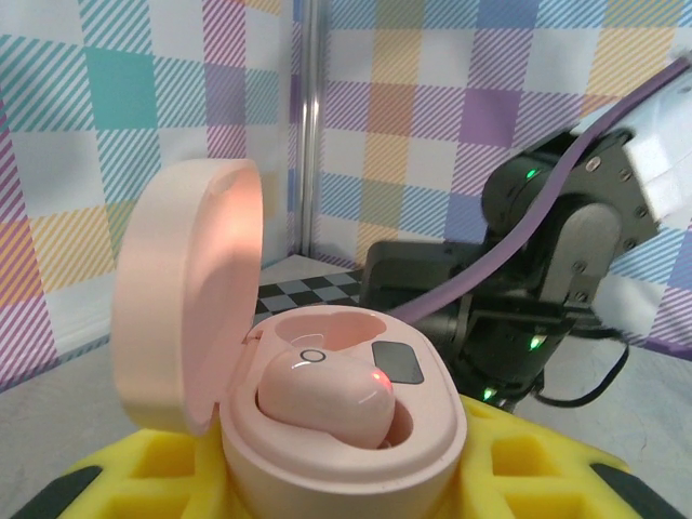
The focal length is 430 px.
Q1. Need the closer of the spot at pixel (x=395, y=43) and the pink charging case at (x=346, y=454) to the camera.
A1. Going with the pink charging case at (x=346, y=454).

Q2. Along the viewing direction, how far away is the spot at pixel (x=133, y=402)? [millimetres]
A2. Approximately 54 mm.

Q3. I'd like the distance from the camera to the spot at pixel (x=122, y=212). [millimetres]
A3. The spot at pixel (x=122, y=212) sits about 543 mm away.

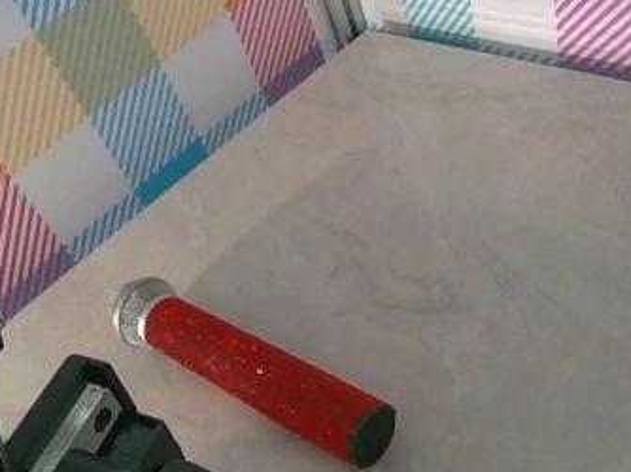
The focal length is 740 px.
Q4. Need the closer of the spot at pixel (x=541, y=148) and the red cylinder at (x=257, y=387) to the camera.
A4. Going with the red cylinder at (x=257, y=387).

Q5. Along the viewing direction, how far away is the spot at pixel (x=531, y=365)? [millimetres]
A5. Approximately 422 mm.

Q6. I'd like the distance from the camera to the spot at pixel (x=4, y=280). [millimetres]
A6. The spot at pixel (x=4, y=280) sits about 666 mm away.

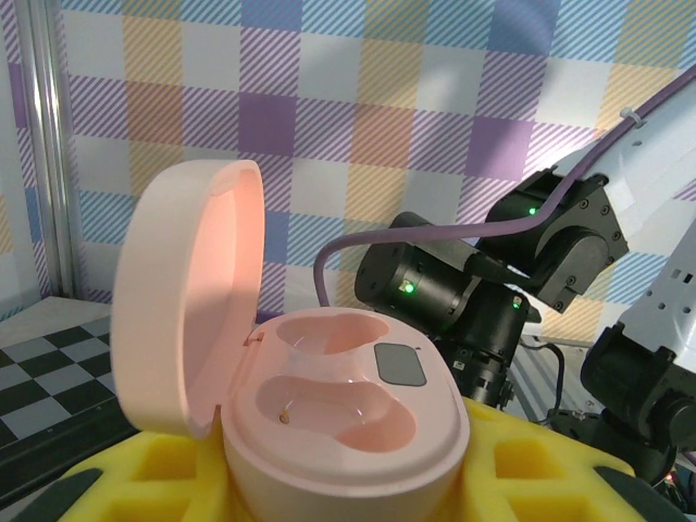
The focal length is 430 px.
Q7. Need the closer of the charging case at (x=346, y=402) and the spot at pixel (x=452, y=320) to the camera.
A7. Going with the charging case at (x=346, y=402).

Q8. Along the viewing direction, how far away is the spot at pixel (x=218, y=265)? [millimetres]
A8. Approximately 88 mm.

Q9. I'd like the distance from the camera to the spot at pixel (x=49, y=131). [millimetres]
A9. The spot at pixel (x=49, y=131) sits about 648 mm away.

